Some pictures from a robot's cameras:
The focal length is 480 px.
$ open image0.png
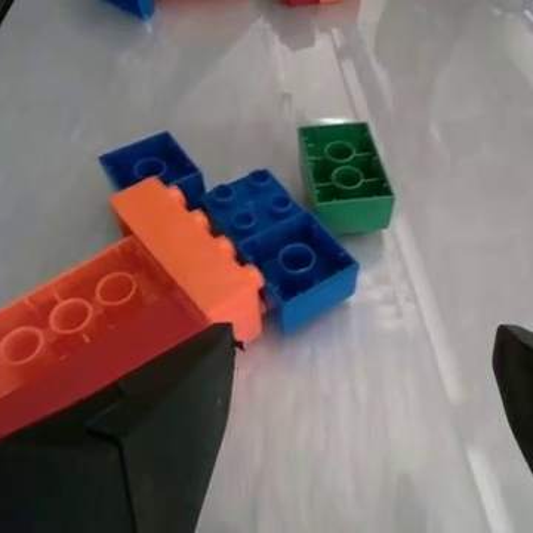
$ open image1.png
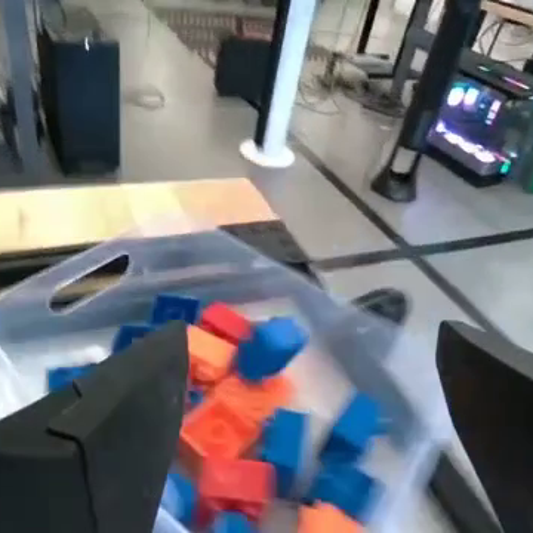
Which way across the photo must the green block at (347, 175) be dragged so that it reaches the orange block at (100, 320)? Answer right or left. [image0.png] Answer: left
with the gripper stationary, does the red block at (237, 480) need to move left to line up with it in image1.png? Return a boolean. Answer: false
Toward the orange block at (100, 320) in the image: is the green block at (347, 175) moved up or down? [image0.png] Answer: down
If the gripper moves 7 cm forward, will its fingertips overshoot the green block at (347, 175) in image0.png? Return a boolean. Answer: false
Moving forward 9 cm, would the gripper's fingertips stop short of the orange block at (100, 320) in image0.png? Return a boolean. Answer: false
